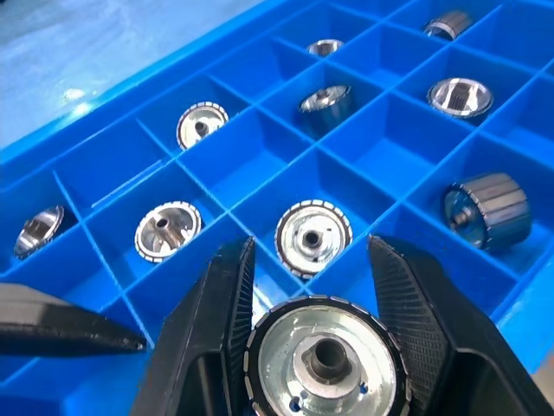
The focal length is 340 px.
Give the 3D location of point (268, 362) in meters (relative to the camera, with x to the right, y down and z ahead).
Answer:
(0.000, 0.034, 0.075)

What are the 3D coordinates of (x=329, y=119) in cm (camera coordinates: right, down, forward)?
(3.6, -5.3, 21.0)

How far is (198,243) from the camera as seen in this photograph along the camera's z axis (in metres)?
0.16

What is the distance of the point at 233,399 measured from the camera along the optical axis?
6.5cm

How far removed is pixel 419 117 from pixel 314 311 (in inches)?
5.90

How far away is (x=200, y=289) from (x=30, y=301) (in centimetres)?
7.8

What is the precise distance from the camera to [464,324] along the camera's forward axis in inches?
2.44

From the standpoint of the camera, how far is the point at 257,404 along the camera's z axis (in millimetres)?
69

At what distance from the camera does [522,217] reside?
14.6 cm

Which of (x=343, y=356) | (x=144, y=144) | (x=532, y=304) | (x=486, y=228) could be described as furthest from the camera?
(x=144, y=144)

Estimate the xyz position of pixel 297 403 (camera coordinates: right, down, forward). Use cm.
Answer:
(0.5, 4.0, 6.9)

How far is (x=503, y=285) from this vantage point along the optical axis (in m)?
0.12

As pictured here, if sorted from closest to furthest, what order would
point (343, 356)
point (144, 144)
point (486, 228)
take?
point (343, 356)
point (486, 228)
point (144, 144)

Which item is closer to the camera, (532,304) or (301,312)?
(301,312)

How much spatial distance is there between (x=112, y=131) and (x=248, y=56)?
102 mm

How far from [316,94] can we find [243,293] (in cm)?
17.2

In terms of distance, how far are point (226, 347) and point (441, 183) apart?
15.0 cm

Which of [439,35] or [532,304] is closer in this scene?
[532,304]

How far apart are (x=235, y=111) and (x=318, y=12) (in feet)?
0.32

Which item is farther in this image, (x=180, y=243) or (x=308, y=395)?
(x=180, y=243)

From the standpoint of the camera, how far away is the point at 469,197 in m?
0.15

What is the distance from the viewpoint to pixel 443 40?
20.5 cm

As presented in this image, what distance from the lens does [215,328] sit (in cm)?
6.2
